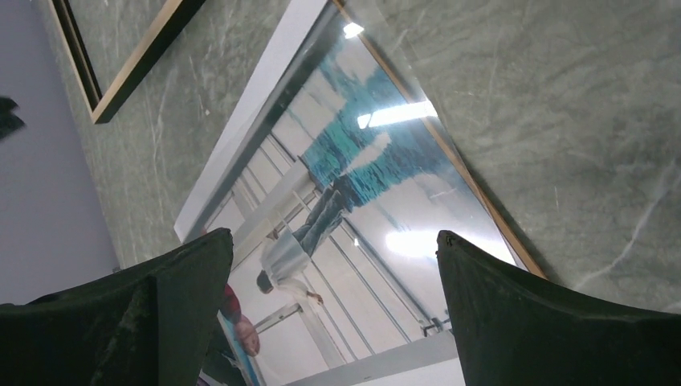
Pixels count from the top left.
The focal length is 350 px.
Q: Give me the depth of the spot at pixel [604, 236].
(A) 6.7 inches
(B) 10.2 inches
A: (A)
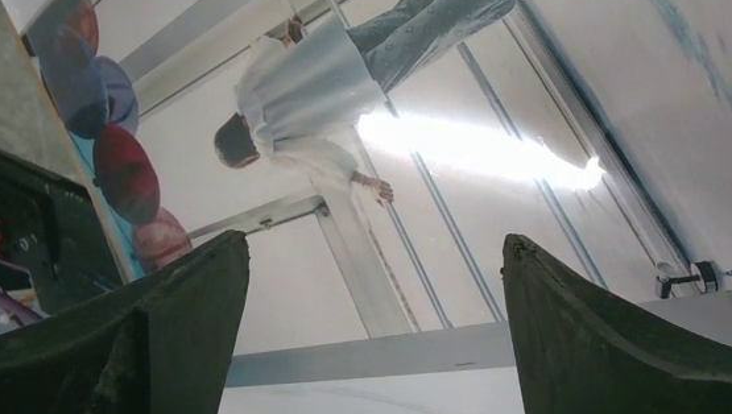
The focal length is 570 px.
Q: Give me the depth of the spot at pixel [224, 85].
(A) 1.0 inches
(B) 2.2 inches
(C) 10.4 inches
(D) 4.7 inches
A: (C)
